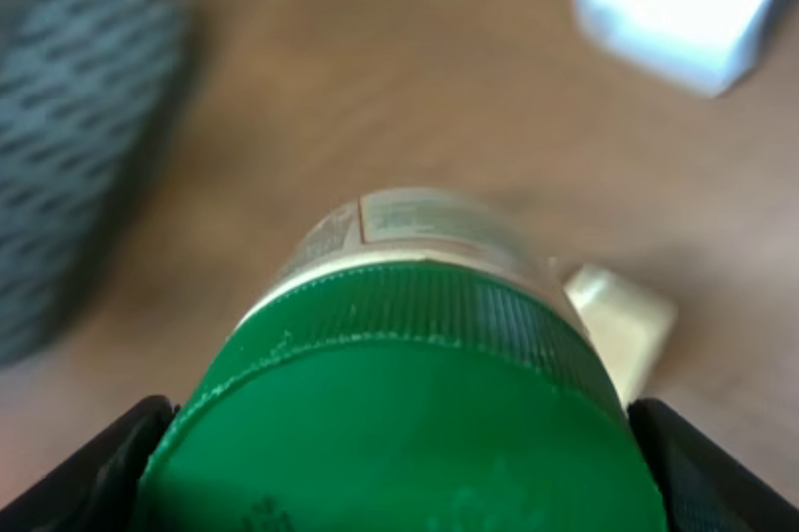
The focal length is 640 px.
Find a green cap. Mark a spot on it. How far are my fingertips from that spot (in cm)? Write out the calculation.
Where the fingertips would meet: pixel (418, 434), depth ≈ 9.5 cm
Green cap: pixel (400, 428), depth ≈ 7.2 cm
Forward = object depth − fingertip depth = 7.2 − 9.5 = -2.3 cm
Right of the fingertips ≈ -0.2 cm
Down from the fingertips ≈ -0.9 cm
Distance = √(forward² + right² + down²) = √((-2.3)² + (-0.2)² + (-0.9)²) = 2.5 cm
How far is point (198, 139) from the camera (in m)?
0.54
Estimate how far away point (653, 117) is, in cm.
34.6
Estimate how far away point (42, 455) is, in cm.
54.6
